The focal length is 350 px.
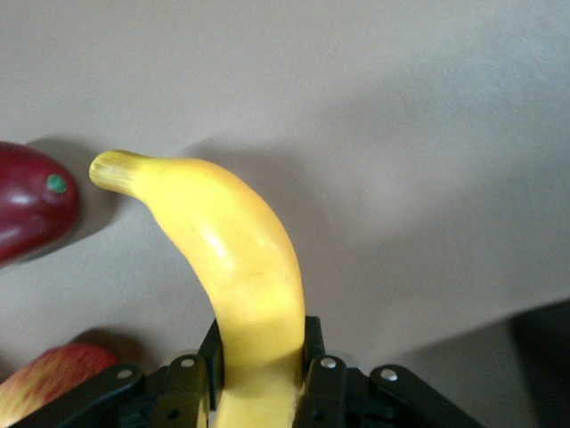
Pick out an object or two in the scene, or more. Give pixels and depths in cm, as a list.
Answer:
- yellow banana [233,259]: 12.2 cm

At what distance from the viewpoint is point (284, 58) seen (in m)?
0.181

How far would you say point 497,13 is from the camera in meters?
0.167

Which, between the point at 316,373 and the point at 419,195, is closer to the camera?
the point at 316,373

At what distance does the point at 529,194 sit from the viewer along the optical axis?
0.177 m

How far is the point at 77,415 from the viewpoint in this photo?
9.1cm

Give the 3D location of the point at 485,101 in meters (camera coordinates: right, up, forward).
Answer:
(0.100, 0.059, 0.173)

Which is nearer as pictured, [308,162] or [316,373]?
[316,373]

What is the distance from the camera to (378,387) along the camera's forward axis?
10.5cm

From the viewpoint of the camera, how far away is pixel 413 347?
0.644ft

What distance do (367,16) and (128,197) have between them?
16.3 centimetres

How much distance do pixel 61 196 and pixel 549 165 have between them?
0.811ft

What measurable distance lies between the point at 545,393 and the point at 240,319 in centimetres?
18.4

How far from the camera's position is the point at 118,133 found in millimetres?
196

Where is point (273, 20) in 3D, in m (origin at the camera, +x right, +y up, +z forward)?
(-0.007, 0.103, 0.178)

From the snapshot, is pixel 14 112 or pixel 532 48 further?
pixel 14 112

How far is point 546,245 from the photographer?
0.180 m

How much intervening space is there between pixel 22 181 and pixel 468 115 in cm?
22.0
